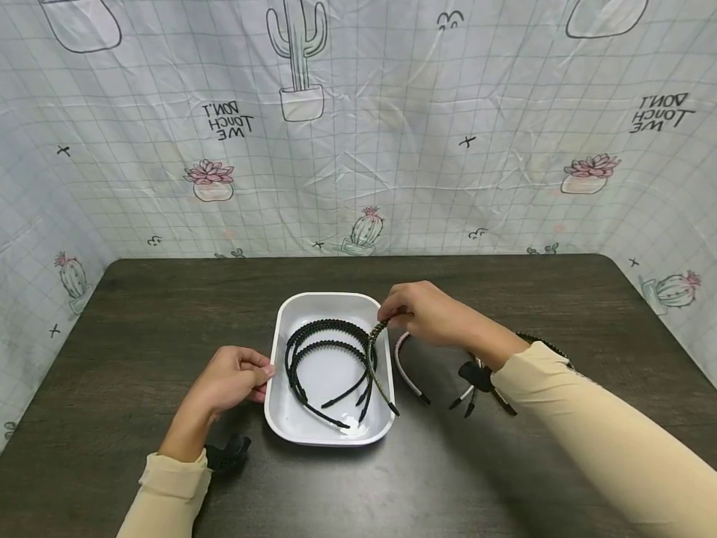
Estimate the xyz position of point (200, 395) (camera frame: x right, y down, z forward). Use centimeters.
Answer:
(-17.5, 15.6, 38.5)

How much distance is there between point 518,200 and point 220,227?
1.747 feet

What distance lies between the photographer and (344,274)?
2.226 feet

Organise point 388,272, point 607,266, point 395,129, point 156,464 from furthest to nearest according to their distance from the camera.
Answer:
point 607,266 → point 388,272 → point 395,129 → point 156,464

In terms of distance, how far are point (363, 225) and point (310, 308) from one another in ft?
0.67

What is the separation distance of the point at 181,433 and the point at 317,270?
39.5 cm

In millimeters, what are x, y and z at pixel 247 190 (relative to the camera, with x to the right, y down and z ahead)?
(-188, -148, 596)

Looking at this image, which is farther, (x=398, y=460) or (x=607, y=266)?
(x=607, y=266)

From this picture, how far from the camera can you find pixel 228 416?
502 millimetres

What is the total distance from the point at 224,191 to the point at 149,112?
0.16 metres

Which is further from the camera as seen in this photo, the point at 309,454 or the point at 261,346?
the point at 261,346

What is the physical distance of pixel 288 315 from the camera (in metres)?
0.56

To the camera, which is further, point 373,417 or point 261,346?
point 261,346

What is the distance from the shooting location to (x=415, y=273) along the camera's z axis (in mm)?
700

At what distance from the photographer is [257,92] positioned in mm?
468

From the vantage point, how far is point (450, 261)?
744 millimetres

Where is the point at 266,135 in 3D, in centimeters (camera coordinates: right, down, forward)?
(-13.6, -21.9, 52.2)

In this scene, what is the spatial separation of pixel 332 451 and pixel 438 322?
248 millimetres

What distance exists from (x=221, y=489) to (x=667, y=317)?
74.9 centimetres

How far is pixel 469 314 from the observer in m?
0.41

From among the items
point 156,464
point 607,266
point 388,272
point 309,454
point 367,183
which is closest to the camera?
point 156,464

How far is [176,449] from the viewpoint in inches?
14.04

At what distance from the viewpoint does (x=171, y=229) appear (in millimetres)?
645
